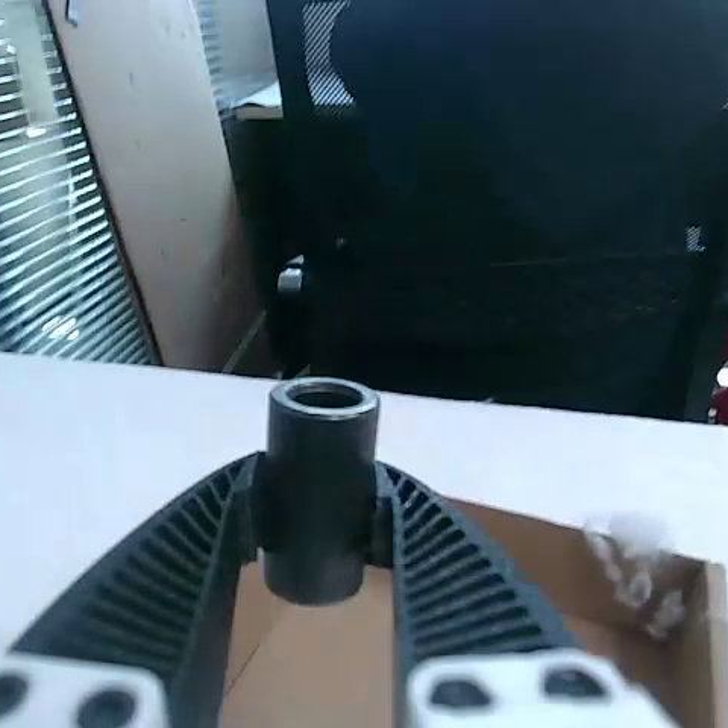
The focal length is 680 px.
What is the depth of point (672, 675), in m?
0.244
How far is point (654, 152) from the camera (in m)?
0.589
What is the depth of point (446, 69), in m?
0.584
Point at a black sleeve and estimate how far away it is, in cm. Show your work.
Pixel: (320, 508)
Opposite edges: (312, 606), (320, 378)
Span in pixels = √((320 − 312)² + (606 − 378)²) = 228 px
Physical span ≈ 4.2 cm
Depth = focal length × physical span ÷ span in pixels = 680 × 4.2 ÷ 228 = 12.5 cm
